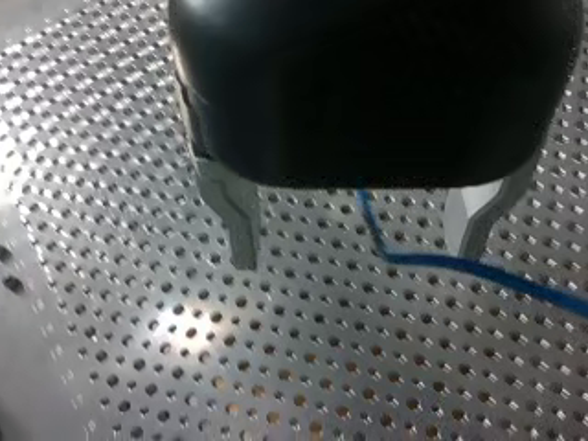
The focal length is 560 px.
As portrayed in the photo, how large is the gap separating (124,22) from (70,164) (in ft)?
0.479

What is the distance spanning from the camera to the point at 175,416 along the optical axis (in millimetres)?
361

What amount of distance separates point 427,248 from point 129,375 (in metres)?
0.220

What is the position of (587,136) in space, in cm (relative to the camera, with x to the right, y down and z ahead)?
(21.3, -6.1, 40.4)

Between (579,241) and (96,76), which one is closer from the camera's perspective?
(579,241)

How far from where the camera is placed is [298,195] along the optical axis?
0.416 meters

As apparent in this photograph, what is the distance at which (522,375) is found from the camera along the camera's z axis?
1.123 ft

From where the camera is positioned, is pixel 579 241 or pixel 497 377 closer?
pixel 497 377

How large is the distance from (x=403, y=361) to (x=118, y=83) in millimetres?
329

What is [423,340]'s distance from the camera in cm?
36.6

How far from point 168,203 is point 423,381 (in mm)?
226

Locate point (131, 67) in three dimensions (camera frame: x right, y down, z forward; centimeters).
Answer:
(-14.0, -13.2, 49.3)

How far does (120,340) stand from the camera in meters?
0.389

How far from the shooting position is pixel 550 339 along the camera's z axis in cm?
34.9

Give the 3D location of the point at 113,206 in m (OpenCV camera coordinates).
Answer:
(-0.139, -0.010, 0.435)

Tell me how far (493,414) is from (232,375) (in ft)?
0.547

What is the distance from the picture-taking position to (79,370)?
384 millimetres

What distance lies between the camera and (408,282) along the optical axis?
37.6 centimetres

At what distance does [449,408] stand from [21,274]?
318mm

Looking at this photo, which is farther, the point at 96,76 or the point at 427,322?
the point at 96,76

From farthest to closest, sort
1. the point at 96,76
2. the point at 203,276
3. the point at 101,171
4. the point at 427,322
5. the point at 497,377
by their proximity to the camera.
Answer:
the point at 96,76, the point at 101,171, the point at 203,276, the point at 427,322, the point at 497,377

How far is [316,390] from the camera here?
35.6 cm

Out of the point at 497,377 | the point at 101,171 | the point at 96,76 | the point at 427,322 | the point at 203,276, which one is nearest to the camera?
the point at 497,377
